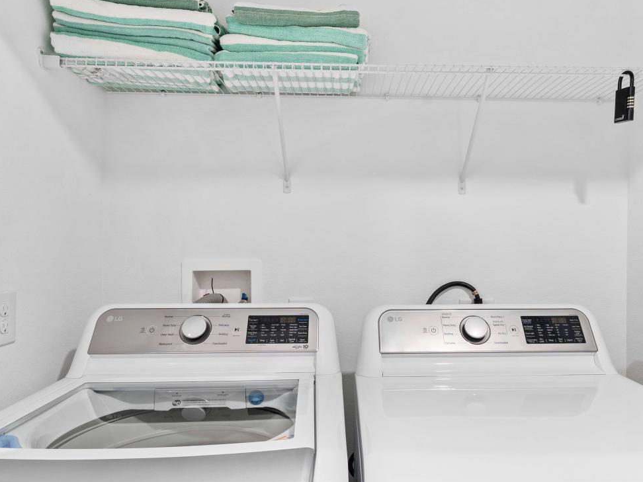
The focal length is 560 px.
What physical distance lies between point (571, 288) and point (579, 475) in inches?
40.6

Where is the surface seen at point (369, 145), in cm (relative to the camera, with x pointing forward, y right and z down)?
(175, 15, -30)

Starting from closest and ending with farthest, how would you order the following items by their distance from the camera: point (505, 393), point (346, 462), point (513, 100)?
point (346, 462) < point (505, 393) < point (513, 100)

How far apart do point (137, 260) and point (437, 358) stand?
959 millimetres

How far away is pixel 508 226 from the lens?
1.75 meters

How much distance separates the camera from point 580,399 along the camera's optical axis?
1203mm

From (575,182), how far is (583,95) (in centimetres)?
27

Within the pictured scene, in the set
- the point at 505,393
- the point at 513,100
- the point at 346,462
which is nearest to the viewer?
the point at 346,462

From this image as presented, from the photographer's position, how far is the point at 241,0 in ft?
5.78

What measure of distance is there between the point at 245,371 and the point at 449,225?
0.79 m

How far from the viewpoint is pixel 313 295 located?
177cm

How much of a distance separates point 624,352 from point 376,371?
0.90 meters

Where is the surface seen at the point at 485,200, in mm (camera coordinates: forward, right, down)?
(1748, 522, -127)

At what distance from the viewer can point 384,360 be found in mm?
1430

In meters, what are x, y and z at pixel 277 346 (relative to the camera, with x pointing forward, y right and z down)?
(1.43, -0.11, 0.26)

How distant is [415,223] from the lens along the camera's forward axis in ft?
5.76

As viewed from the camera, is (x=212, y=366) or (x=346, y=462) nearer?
(x=346, y=462)

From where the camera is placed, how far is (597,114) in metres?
1.73

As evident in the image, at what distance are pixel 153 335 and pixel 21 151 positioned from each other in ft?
1.72

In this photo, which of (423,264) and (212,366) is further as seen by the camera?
(423,264)

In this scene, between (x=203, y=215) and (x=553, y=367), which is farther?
(x=203, y=215)

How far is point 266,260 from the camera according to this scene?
1769 mm

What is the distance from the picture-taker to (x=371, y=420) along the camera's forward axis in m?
1.07
